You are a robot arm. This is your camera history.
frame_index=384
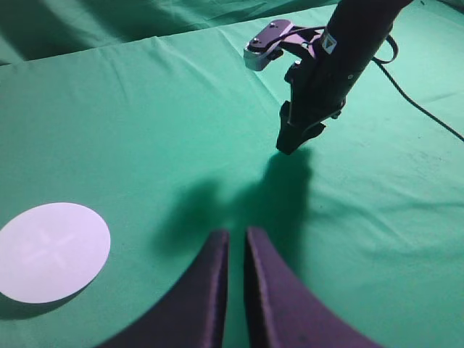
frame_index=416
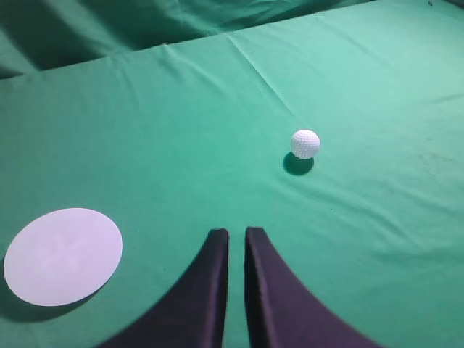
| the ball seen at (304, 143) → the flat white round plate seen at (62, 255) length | 0.31 metres. |
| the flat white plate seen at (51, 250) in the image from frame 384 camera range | 0.38 metres. |
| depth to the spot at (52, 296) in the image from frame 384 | 0.35 metres. |
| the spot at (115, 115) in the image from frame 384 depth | 0.54 metres. |
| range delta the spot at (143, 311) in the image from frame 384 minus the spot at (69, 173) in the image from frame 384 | -0.11 metres. |
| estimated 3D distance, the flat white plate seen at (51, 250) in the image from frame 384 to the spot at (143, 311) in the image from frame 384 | 0.12 metres. |
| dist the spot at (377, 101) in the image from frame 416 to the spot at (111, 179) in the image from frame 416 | 0.43 metres. |
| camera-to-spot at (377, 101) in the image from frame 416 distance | 0.58 metres. |
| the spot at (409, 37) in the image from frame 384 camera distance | 0.70 metres. |
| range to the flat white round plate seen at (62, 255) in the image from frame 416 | 0.39 metres. |
